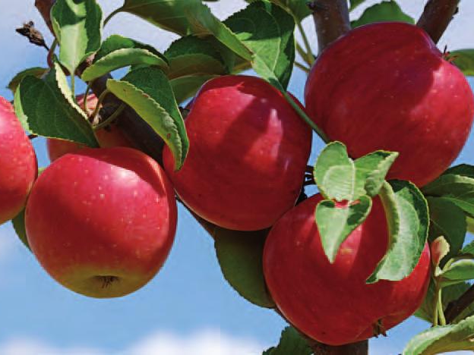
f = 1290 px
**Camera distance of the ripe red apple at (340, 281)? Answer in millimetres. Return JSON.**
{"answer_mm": 604}

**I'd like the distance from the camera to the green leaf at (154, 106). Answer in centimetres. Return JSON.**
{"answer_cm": 59.4}

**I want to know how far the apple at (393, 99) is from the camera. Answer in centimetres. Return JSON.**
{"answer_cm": 60.7}

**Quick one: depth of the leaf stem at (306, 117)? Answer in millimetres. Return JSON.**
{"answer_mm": 621}

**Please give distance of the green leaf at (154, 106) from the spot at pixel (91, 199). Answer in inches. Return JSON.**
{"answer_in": 2.3}

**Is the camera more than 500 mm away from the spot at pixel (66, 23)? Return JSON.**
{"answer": true}

